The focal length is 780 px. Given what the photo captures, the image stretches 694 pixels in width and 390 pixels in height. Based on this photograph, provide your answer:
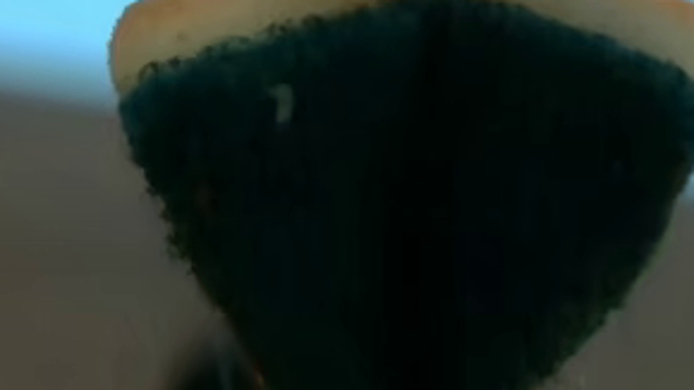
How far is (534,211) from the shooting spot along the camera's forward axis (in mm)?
65

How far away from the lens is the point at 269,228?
6.5 centimetres

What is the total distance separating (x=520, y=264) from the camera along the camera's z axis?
0.066 m

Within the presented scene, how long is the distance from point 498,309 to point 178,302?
0.379 m

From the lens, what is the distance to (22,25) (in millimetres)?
535

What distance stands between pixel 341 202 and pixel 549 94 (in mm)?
19

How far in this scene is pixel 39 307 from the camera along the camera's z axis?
0.426 m

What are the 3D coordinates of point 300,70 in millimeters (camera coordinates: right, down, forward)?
(-4, -10, 62)

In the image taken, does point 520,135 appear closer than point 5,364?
Yes

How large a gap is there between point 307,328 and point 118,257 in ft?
1.299

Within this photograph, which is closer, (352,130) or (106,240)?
(352,130)

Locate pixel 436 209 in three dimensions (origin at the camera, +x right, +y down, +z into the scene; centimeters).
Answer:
(0.8, 0.1, 6.5)

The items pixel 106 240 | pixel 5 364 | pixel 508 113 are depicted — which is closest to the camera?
pixel 508 113

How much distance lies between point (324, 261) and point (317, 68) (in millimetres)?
16

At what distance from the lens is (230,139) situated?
0.207ft

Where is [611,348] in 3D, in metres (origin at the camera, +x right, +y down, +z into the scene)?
(0.144, 0.083, 0.418)

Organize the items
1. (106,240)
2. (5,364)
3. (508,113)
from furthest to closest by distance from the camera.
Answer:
(106,240), (5,364), (508,113)

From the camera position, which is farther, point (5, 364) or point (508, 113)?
point (5, 364)

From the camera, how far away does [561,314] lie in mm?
68

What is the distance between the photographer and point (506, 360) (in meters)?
0.068

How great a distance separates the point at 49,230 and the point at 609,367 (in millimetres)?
316

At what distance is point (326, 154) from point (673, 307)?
41.7 cm

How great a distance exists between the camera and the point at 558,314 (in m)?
0.068
